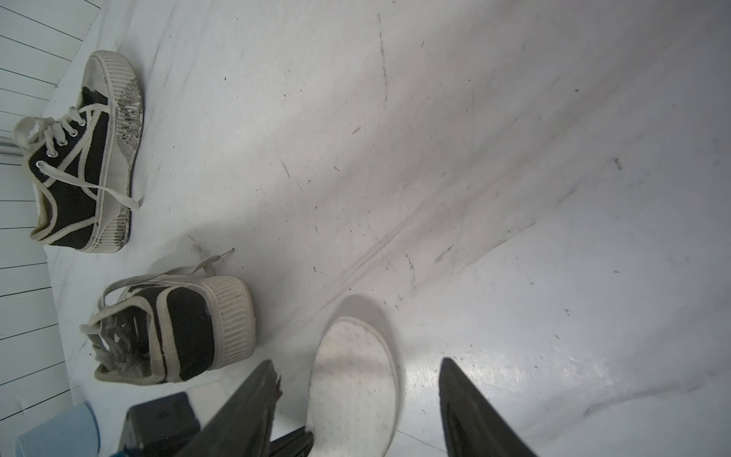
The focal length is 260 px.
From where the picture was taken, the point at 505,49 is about 14.9 cm away.
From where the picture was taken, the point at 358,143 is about 19.4 cm away.
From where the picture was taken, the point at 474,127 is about 15.8 cm away.
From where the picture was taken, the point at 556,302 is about 14.4 cm away.
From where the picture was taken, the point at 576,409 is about 14.2 cm away.
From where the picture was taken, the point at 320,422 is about 21.9 cm away.
